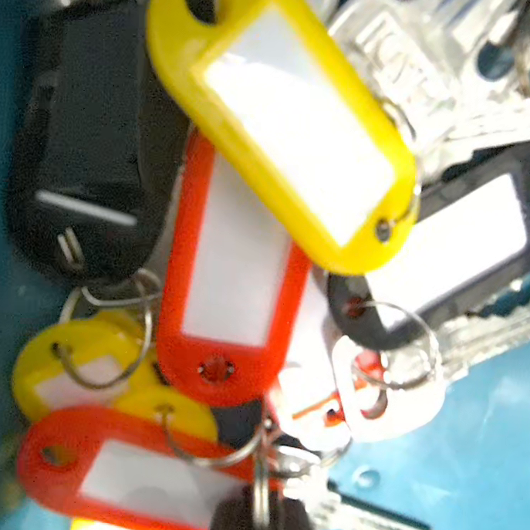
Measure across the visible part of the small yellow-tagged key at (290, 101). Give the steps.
True size ≈ 2.0 cm
Opposite edges: (220, 151), (346, 62)
Size in the image = √((346 − 220)² + (151 − 62)²) = 154 px
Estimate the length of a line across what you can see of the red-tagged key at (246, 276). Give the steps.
True size ≈ 2.2 cm
Opposite edges: (169, 264), (303, 286)
Size in the image = √((303 − 169)² + (286 − 264)²) = 136 px
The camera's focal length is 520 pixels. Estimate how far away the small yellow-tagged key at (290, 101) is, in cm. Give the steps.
Depth = focal length × true size ÷ size in the image = 520 × 2.0 ÷ 154 = 6.8 cm
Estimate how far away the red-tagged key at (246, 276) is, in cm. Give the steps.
Depth = focal length × true size ÷ size in the image = 520 × 2.2 ÷ 136 = 8.4 cm
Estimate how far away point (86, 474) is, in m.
0.09
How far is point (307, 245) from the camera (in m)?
0.07
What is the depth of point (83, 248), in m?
0.08
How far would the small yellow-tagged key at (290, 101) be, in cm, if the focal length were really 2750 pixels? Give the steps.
Depth = focal length × true size ÷ size in the image = 2750 × 2.0 ÷ 154 = 35.7 cm
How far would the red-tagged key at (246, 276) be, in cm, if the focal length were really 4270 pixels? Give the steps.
Depth = focal length × true size ÷ size in the image = 4270 × 2.2 ÷ 136 = 69.1 cm
